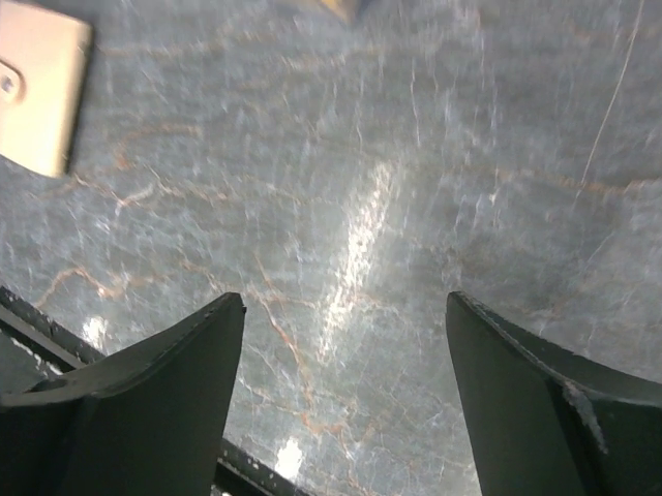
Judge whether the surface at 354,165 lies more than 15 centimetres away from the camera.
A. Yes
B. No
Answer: A
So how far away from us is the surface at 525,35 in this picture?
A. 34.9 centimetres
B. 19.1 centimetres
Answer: B
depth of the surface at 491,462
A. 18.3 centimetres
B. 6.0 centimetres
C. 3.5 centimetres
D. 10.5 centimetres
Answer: D
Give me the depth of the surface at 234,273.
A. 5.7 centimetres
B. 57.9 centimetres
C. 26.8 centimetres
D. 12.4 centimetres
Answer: C
